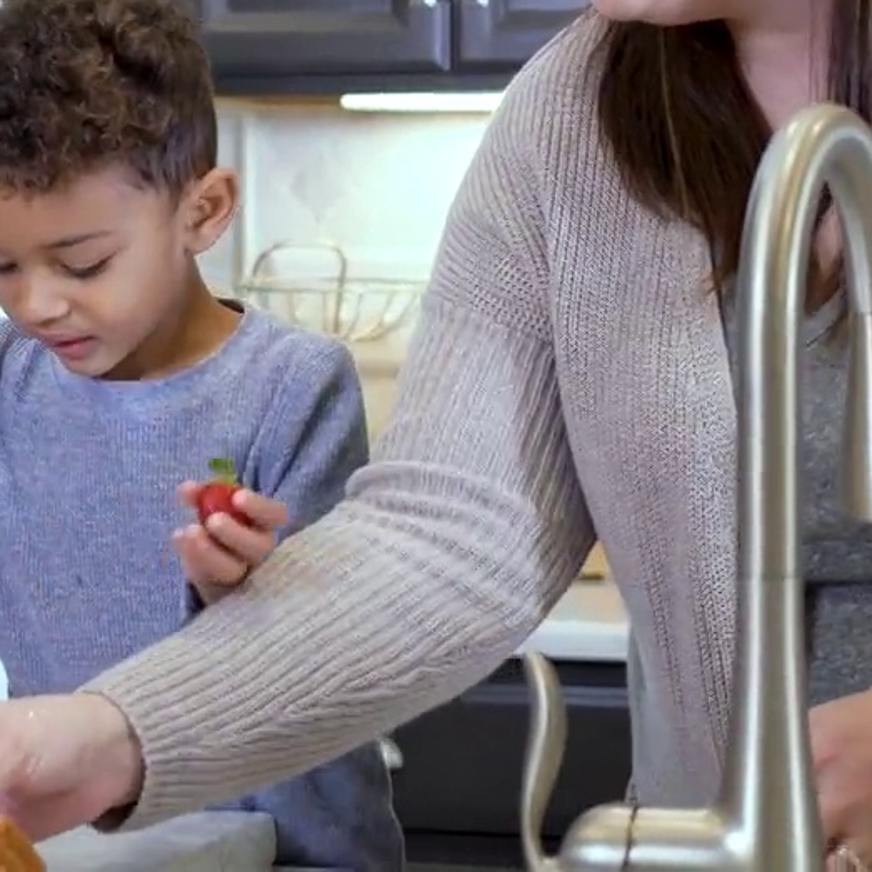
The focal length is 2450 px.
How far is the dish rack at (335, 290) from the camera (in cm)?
341.6
